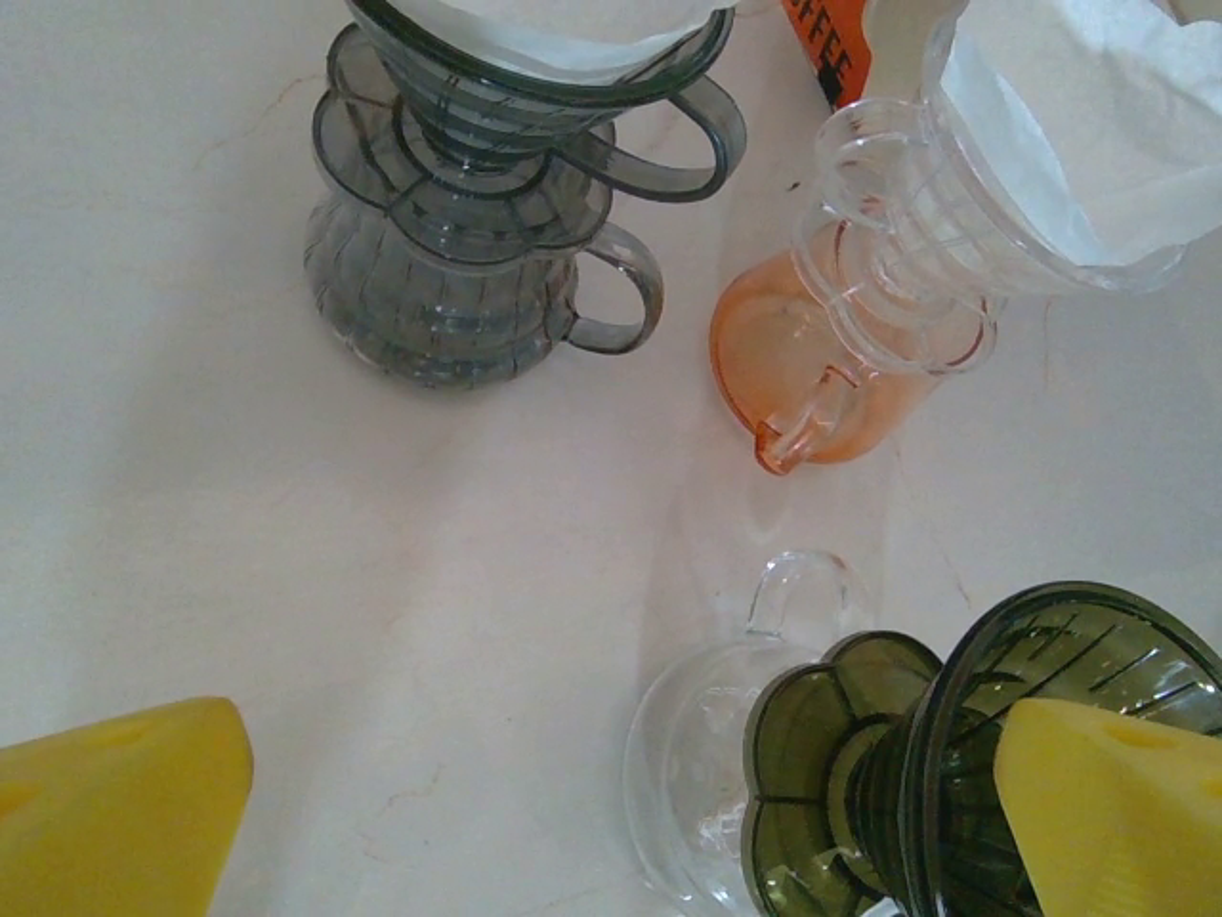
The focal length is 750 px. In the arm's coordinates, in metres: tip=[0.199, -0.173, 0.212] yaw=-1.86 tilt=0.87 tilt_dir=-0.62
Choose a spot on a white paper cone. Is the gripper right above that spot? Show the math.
White paper cone: at (1089, 134)
Where the gripper would land: (428, 742)
Offset right in the picture ≈ 0.156 m
Offset up in the picture ≈ 0.164 m
Picture right, in the arm's axes = (cos(yaw), sin(yaw)) = (cos(-1.86), sin(-1.86)) = (-0.285, -0.958)
Picture up, in the arm's axes = (-sin(yaw), cos(yaw)) = (0.958, -0.285)
Move = offset right × picture right + offset up × picture up = 0.156 × (-0.285, -0.958) + 0.164 × (0.958, -0.285) = (0.113, -0.196) m
New position = tip + move = (0.199, -0.173) + (0.113, -0.196) = (0.312, -0.369) m
Distance to move = √(0.113² + (-0.196)²) = 0.226 m
Lined up (within 0.02 m)? 0.226 ≥ 0.02, so no
